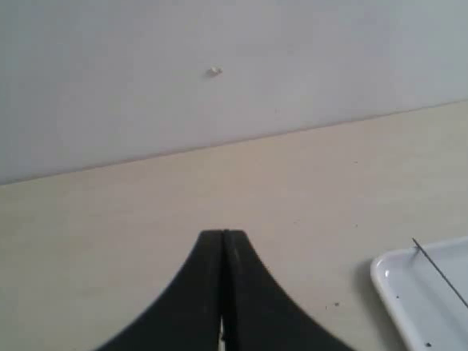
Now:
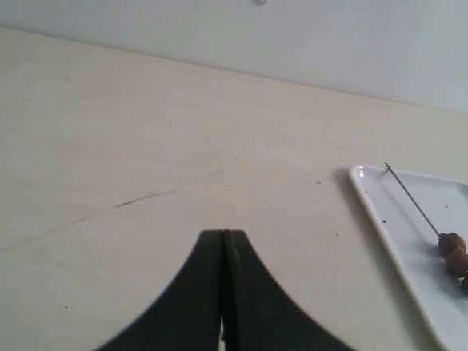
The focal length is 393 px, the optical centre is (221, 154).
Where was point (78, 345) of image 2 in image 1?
out of view
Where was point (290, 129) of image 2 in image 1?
[289, 219]
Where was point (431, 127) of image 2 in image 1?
[456, 141]
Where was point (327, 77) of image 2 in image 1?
[319, 115]
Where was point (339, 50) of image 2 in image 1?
[322, 86]
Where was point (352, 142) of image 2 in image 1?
[366, 210]
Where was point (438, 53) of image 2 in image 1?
[439, 48]
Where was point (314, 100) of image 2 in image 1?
[311, 153]
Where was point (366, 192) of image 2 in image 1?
[396, 297]
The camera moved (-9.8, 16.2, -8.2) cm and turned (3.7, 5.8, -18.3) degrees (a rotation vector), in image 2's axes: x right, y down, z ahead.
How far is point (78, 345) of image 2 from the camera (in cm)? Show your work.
Same point in image 1: out of view, so can't triangulate
Depth by eye ~ 26.1 cm
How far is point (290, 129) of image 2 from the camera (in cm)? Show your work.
Same point in image 1: (289, 219)
Lens distortion: small
Without the rotation = (289, 219) rotated by (-3.7, -5.8, 18.3) degrees = (222, 256)
Disparity in y = 256 - 129 = 127 px
Pixels from centre = 256 - 154 = 102 px
Depth = (focal length * move down - pixels from centre * move ahead) / disparity = (393 * 16.2 - 102 * (-8.2)) / 127 = (6366.6 - (-836.4)) / 127 = 7203 / 127 = 56.7 cm
